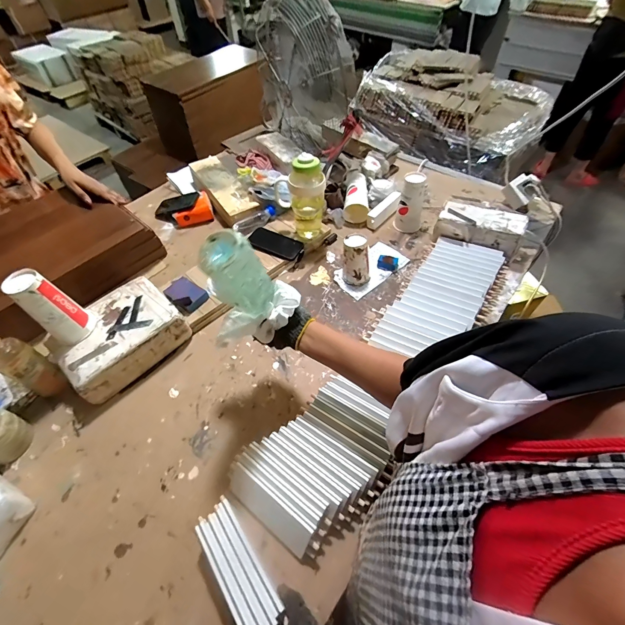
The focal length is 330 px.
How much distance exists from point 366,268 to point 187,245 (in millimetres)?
582

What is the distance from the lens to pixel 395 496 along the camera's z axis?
321 millimetres

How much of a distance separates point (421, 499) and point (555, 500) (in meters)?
0.118

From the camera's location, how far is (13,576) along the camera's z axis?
0.550m

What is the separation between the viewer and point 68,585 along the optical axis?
54.0 centimetres

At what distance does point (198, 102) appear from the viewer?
1751 mm

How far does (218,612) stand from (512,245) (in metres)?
1.020

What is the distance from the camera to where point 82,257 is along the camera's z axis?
2.860 feet

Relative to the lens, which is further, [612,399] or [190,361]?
[190,361]

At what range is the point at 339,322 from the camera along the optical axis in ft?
2.821

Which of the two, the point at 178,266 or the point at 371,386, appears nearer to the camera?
the point at 371,386

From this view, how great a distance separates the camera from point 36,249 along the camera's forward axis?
2.949 feet

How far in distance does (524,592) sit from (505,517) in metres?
0.039

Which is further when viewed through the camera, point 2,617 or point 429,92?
point 429,92

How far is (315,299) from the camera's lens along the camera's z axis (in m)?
0.911

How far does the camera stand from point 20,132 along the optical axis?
39.58 inches

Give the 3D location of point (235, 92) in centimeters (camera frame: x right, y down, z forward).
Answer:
(-40.7, -116.0, 172.0)

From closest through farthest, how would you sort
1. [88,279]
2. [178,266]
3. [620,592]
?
[620,592] < [88,279] < [178,266]

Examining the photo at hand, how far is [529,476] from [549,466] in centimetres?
1.5

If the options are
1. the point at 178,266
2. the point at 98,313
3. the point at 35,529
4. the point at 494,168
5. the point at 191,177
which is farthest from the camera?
the point at 494,168

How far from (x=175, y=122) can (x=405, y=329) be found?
185.5 centimetres

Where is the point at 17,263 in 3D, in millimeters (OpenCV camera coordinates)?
(-791, -133, 875)

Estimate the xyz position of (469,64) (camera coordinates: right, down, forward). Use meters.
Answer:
(0.961, -1.518, 1.995)
